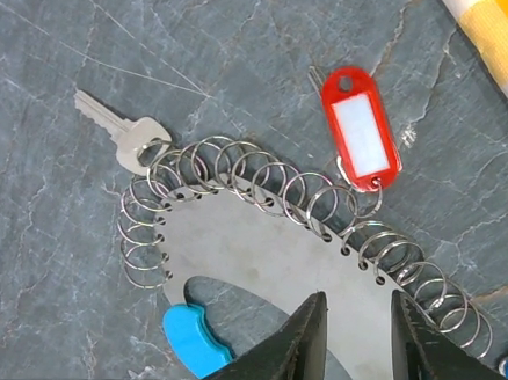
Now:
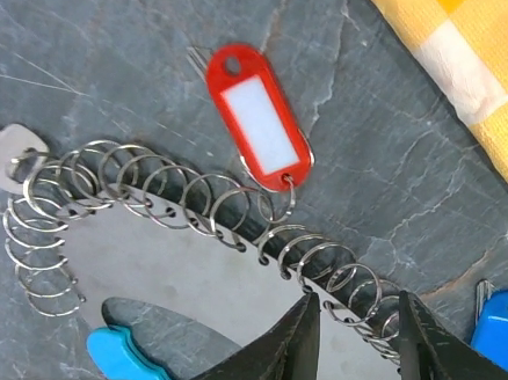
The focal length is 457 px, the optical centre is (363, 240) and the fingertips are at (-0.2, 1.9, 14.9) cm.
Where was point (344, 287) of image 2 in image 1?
[411, 283]
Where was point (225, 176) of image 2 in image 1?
[321, 175]
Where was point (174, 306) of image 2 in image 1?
[253, 288]
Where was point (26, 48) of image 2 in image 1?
[172, 56]
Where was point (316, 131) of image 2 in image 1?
[406, 144]
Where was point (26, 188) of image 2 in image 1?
[149, 170]
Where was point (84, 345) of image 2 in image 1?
[159, 320]
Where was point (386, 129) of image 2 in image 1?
[467, 147]
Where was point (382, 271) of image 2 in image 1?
[445, 272]
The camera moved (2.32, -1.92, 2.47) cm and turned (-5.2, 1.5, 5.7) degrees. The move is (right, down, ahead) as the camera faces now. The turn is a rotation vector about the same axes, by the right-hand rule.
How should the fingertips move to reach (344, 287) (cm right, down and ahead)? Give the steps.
Match in image 1: (411, 283)
Lens distortion: small
With the camera's turn undone = (411, 283) rotated by (5.2, -1.5, -5.7) degrees = (401, 237)
Parallax in x = 401 - 344 = 57 px
Pixels from centre = 401 - 363 = 38 px
Depth = (focal length * move right - pixels from centre * move ahead) / parallax = (457 * 2.32 - 38 * 2.47) / 57 = (1060.24 - 93.86) / 57 = 966.38 / 57 = 17.0 cm
Right of the camera = (x - centre x) * depth / focal length = (344 - 363) * 17.0 / 457 = -0.7 cm
Down from the camera = (y - centre y) * depth / focal length = (287 - 240) * 17.0 / 457 = 1.7 cm
Offset = (right, down, depth) - fingertips = (-0.7, 1.7, 17.0) - (-0.2, 1.9, 14.9) = (-0.5, -0.2, 2.1) cm
Would the fingertips close on that exact spot? maybe
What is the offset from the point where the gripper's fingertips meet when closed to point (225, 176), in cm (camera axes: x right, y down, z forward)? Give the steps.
Match in image 1: (321, 175)
Lens distortion: small
With the camera's turn undone = (321, 175) rotated by (5.2, -1.5, -5.7) degrees = (300, 137)
Parallax in x = 300 - 225 = 75 px
Pixels from centre = 300 - 363 = -63 px
Depth = (focal length * move right - pixels from centre * move ahead) / parallax = (457 * 2.32 - (-63) * 2.47) / 75 = (1060.24 - (-155.61)) / 75 = 1215.85 / 75 = 16.2 cm
Right of the camera = (x - centre x) * depth / focal length = (225 - 363) * 16.2 / 457 = -4.9 cm
Down from the camera = (y - centre y) * depth / focal length = (176 - 240) * 16.2 / 457 = -2.3 cm
Offset = (right, down, depth) - fingertips = (-4.9, -2.3, 16.2) - (-0.2, 1.9, 14.9) = (-4.7, -4.2, 1.3) cm
Would the fingertips close on that exact spot? no
